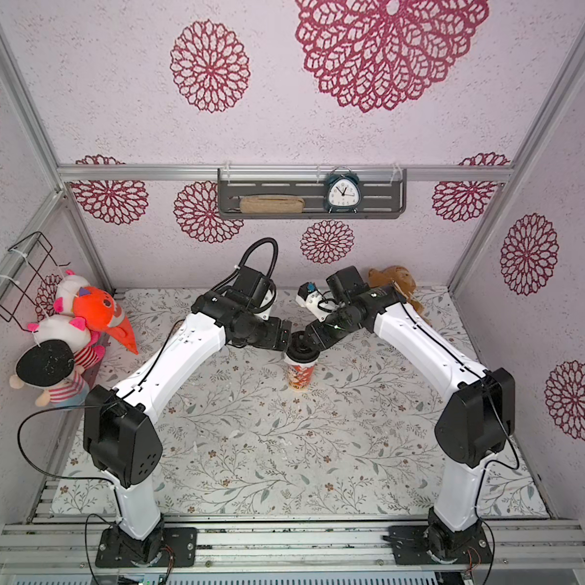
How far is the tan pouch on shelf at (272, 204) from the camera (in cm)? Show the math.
Opposite edges: (238, 204), (305, 204)
True size ≈ 16.7 cm
Apparent size = 305 − 238 = 67 px
Focal length ≈ 360 px
Distance = focal length × true size ÷ apparent size = 360 × 16.7 ÷ 67 = 89.7 cm
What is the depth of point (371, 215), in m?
0.955
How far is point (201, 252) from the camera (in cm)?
117.0
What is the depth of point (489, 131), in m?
0.891
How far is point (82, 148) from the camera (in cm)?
91.2
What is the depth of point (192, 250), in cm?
115.7
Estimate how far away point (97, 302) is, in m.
0.913
